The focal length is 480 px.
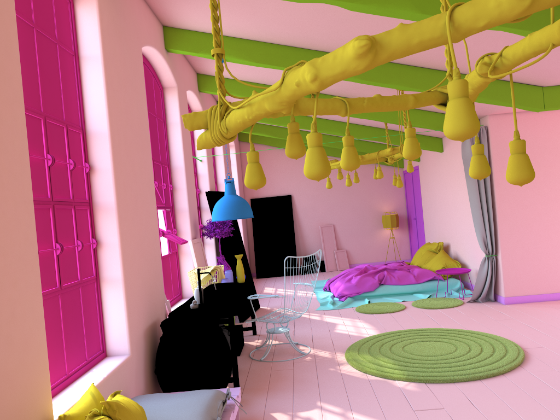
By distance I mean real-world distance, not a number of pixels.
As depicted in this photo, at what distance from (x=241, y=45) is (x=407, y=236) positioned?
9.00 meters

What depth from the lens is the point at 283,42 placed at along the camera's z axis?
580 centimetres

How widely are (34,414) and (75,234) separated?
1.41 meters

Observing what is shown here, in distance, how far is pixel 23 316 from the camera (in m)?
2.43

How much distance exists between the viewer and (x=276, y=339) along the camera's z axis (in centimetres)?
663

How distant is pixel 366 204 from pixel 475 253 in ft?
17.0

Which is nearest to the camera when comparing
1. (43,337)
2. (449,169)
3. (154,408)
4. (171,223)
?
(43,337)

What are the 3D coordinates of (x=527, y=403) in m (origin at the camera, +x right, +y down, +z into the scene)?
(2.00, 1.52, 3.93)

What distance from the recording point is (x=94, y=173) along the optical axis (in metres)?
3.86

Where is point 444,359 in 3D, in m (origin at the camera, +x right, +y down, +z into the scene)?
(1.72, 1.50, 5.06)

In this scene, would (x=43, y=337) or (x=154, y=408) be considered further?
(x=154, y=408)

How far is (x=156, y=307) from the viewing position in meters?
4.64

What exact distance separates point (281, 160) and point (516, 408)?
408 inches

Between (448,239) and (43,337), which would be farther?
(448,239)

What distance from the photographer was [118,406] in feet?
8.64

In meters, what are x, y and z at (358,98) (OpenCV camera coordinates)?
(0.40, -0.59, 2.45)

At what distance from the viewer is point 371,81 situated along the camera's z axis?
230 inches

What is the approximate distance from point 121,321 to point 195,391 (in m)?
0.84

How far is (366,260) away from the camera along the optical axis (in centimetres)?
1353

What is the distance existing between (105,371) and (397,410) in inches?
92.3

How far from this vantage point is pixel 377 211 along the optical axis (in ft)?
44.3

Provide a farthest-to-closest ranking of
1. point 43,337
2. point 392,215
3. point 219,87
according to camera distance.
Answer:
point 392,215 → point 43,337 → point 219,87

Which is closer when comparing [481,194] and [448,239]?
[481,194]
